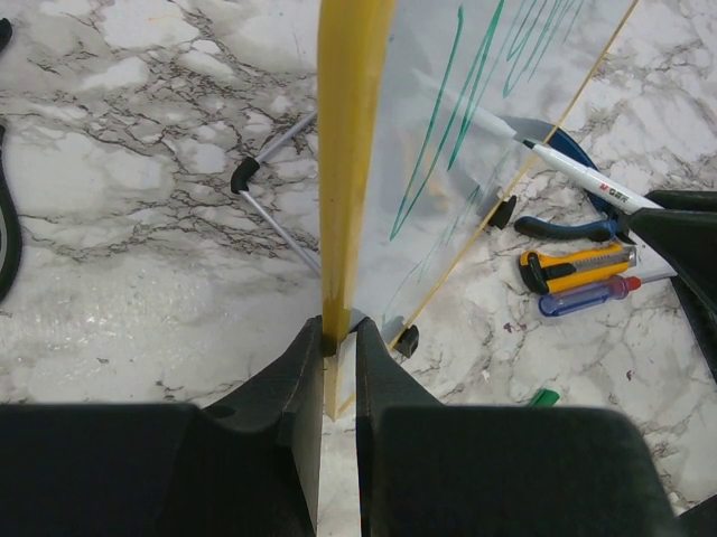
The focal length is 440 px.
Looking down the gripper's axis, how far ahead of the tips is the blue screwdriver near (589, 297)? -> That'd be 0.154 m.
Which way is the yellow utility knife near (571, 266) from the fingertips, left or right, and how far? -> Best guess: 0.190 m right.
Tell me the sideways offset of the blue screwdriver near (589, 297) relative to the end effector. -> Probably 0.211 m right.
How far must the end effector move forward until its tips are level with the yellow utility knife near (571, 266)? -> 0.168 m in the pointing direction.
